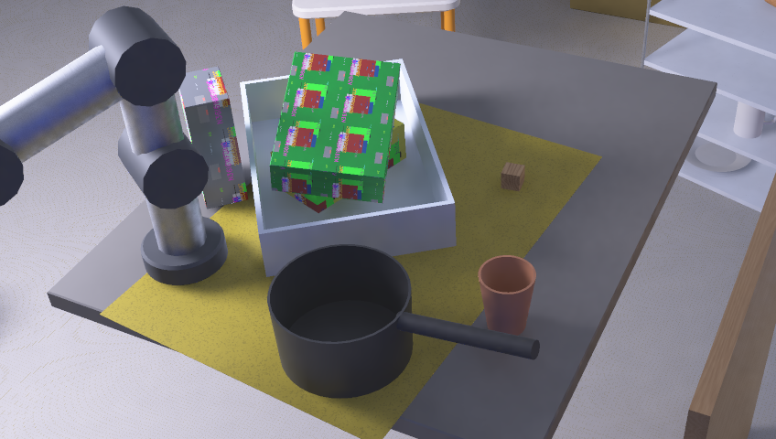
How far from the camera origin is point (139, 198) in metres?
2.89

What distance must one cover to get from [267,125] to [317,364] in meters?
0.58

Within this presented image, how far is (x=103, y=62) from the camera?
3.931 ft

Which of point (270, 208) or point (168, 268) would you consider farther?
point (270, 208)

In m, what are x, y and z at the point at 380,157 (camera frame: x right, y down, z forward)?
(-0.010, -0.083, 1.405)

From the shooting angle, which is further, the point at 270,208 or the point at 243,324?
the point at 270,208

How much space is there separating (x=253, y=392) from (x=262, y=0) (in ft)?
6.08

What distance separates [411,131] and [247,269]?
378 mm

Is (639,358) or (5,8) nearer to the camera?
(639,358)

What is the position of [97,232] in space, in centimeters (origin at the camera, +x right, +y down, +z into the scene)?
(-77.3, 3.5, 278.4)

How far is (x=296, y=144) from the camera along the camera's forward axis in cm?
141.1

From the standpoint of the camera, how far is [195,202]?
1.37 meters

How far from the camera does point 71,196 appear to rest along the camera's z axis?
9.569 ft

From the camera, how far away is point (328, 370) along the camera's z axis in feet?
3.93

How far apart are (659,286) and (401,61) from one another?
1.12m

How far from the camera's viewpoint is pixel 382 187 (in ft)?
4.60

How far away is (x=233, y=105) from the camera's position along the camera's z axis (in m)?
3.22
